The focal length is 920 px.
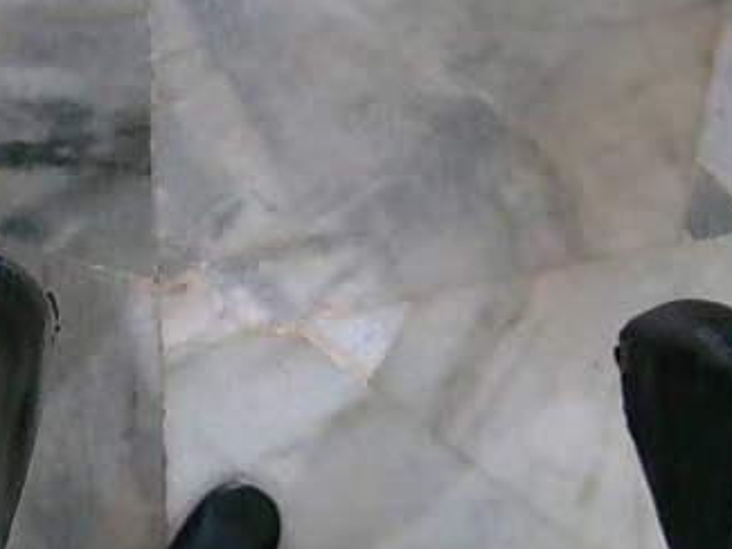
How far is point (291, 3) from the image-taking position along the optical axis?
0.70 meters

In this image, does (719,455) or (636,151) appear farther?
(636,151)

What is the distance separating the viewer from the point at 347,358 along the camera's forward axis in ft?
2.20

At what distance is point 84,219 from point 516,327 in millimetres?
329

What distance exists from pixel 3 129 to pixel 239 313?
22.5 cm

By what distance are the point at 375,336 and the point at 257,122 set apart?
183 mm

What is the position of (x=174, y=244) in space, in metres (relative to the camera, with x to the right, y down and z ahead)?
(-0.142, -0.022, 0.664)

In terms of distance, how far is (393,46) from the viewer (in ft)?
2.32

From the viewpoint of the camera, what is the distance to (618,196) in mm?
715

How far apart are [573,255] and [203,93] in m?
0.30

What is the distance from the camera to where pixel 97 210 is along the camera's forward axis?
0.66 m

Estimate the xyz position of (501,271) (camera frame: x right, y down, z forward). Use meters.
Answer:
(0.099, -0.002, 0.695)

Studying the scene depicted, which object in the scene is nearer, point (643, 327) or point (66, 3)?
point (643, 327)

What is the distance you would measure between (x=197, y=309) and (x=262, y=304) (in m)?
0.05

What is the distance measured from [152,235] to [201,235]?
1.44 inches

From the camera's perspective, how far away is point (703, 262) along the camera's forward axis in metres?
0.72

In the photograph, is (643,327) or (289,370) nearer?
(643,327)

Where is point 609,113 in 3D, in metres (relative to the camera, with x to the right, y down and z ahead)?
(0.184, -0.123, 0.724)

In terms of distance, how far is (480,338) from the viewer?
2.251ft

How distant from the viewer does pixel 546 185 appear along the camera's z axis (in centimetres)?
70.9

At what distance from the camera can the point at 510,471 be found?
2.217ft
